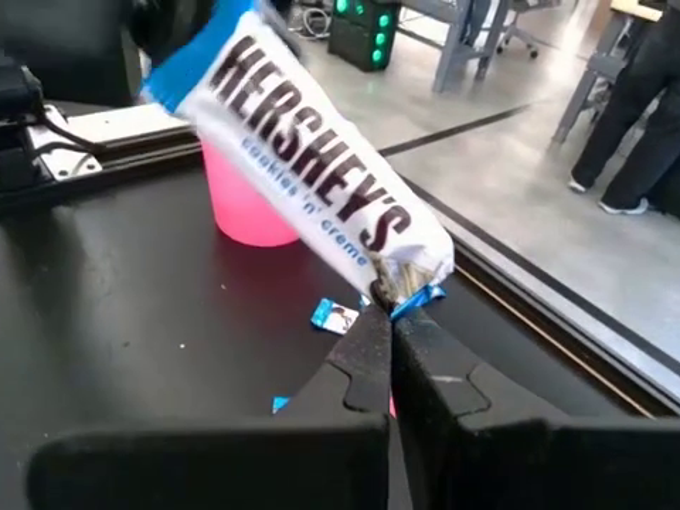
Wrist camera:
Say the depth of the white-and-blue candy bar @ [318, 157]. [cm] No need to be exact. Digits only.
10
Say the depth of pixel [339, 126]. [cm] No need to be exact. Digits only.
10
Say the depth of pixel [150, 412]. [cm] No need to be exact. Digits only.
35
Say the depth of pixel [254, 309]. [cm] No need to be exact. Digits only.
44
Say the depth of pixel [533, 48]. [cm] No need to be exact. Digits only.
433
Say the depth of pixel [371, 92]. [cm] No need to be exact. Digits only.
315
